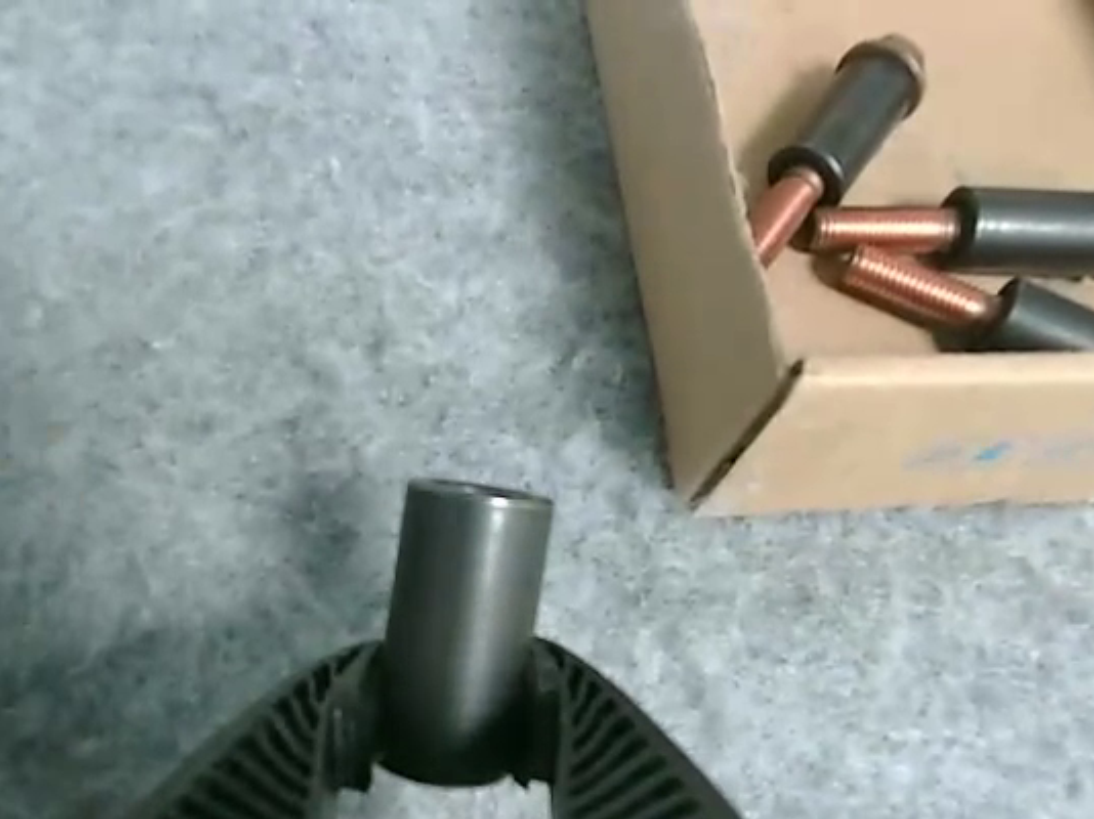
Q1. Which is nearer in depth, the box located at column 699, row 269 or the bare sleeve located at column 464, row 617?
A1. That's the bare sleeve.

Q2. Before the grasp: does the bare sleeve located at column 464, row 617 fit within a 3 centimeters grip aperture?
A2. yep

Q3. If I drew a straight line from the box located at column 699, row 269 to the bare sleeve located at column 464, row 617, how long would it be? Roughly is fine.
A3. Around 8 centimeters.

